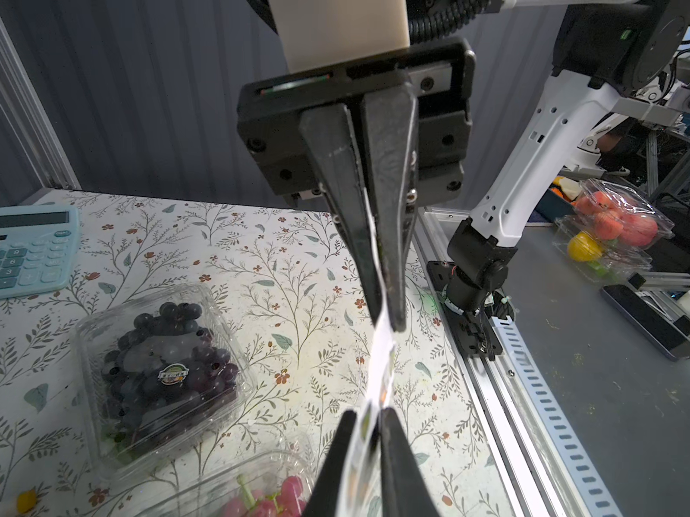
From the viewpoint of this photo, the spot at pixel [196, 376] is 29.8 cm away.
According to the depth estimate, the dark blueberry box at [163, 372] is 29.2 cm from the camera.
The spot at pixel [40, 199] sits 57.0 cm from the camera.
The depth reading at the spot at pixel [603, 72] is 27.7 cm.
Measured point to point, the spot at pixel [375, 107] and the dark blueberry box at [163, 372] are 30.3 cm apart.
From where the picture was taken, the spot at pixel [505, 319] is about 49.5 cm away.
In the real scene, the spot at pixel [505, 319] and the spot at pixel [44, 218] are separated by 76.1 cm, point to point.
